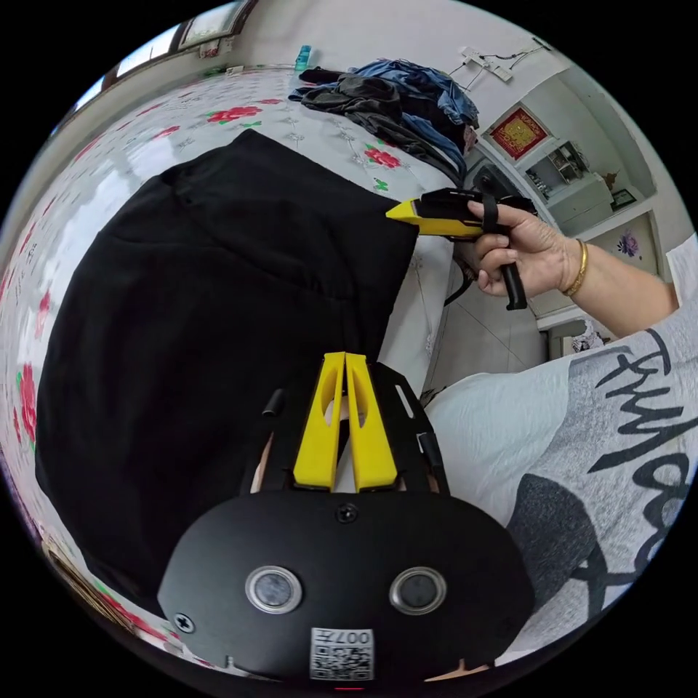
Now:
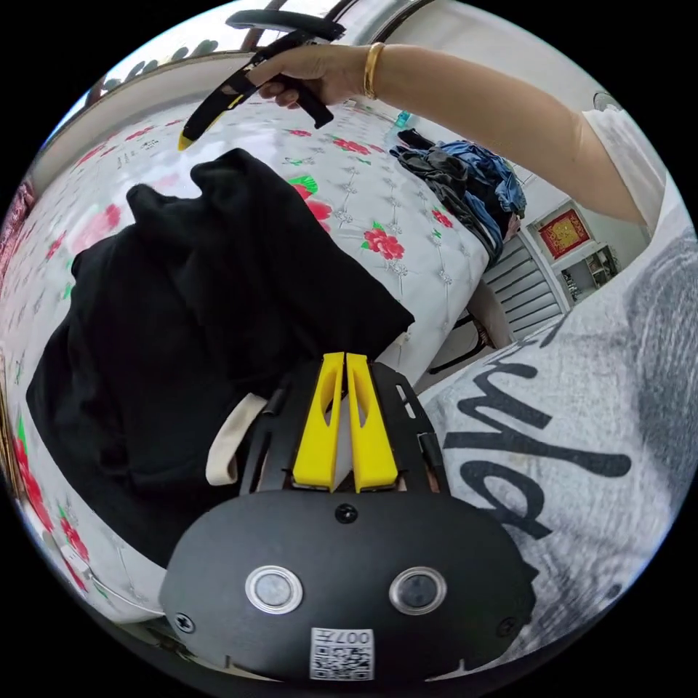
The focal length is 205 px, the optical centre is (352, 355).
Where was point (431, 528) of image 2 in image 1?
on the gripper
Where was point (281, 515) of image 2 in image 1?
on the gripper
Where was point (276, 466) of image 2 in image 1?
on the gripper
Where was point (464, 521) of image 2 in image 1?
on the gripper
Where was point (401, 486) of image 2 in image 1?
on the gripper
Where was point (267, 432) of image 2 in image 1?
on the gripper
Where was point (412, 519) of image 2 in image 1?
on the gripper
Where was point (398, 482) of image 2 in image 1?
on the gripper
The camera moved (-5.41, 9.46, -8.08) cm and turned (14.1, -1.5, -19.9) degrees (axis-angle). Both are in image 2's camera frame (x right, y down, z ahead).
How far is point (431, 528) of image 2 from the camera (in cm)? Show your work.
Same point in image 1: it moves with the camera, so can't triangulate
Estimated depth ≈ 4.1 cm
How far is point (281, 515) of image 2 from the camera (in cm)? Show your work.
Same point in image 1: it moves with the camera, so can't triangulate
Estimated depth ≈ 4.4 cm
